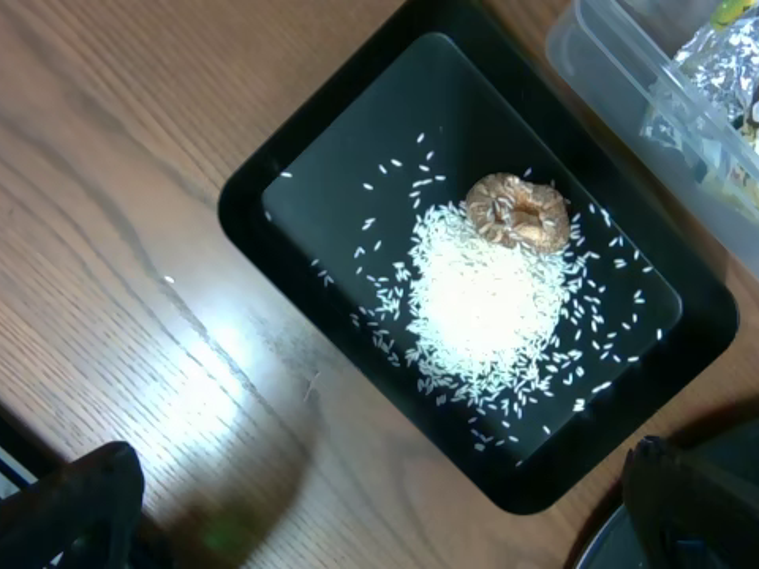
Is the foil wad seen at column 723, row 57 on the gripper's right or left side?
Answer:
right
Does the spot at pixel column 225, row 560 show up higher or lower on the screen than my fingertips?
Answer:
lower
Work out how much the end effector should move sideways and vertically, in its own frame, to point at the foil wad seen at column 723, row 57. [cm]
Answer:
right by 19.6cm and up by 6.1cm
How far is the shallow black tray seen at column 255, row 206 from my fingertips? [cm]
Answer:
25.3cm
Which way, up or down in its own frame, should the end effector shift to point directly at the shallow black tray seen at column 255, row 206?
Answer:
down
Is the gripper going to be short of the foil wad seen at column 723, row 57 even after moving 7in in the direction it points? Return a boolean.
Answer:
true
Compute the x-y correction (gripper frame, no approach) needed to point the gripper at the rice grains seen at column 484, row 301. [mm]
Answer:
right by 64mm and down by 81mm
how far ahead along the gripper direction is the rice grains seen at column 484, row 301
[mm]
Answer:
220mm
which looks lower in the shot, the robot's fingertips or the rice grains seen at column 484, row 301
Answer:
the robot's fingertips
